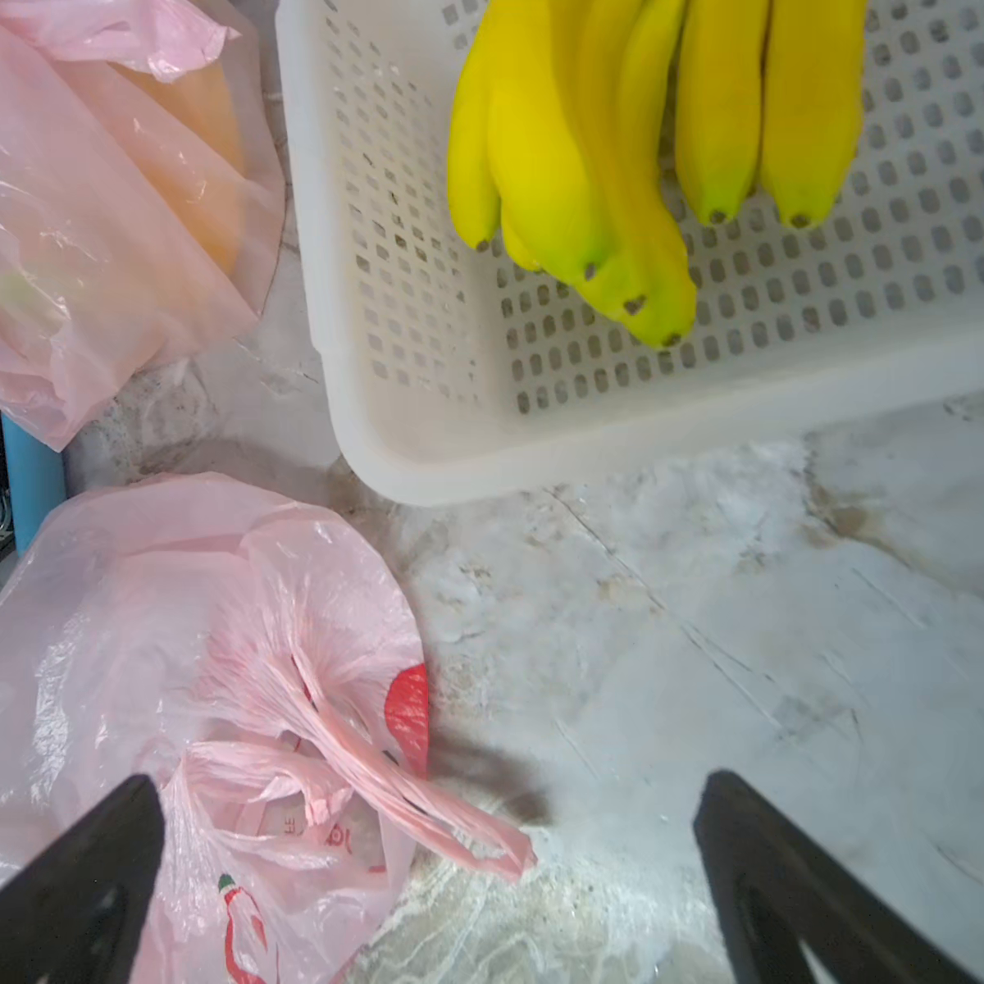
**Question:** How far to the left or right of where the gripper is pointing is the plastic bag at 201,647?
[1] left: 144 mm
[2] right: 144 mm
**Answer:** 1

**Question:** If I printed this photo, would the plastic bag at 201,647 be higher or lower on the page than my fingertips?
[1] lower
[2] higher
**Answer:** 2

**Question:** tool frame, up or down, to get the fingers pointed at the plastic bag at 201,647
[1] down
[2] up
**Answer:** 1

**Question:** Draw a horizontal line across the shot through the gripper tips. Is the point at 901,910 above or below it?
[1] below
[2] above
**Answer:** 1

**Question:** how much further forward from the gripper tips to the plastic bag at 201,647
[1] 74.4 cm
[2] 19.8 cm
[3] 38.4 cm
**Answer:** 2

